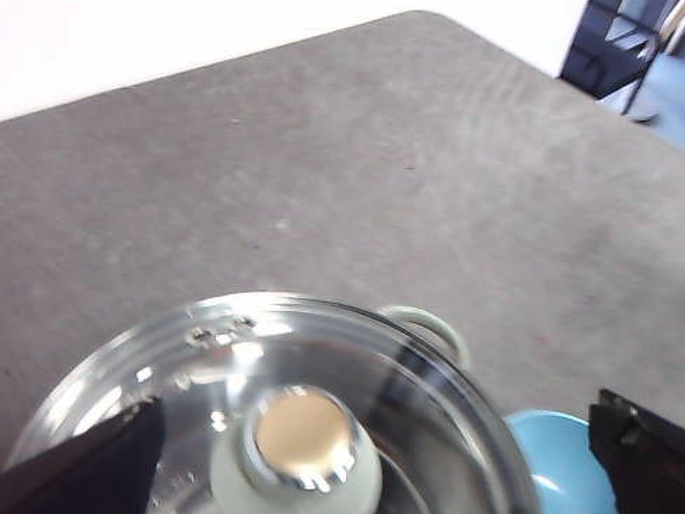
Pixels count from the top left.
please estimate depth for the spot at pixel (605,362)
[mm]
557 mm
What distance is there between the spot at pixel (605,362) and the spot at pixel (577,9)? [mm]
1229 mm
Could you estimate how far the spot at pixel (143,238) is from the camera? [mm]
587 mm
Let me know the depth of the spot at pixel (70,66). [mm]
703 mm
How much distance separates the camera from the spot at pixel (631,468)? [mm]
111 mm
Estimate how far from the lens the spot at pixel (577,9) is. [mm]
1523 mm
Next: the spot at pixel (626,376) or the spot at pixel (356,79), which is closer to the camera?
the spot at pixel (626,376)
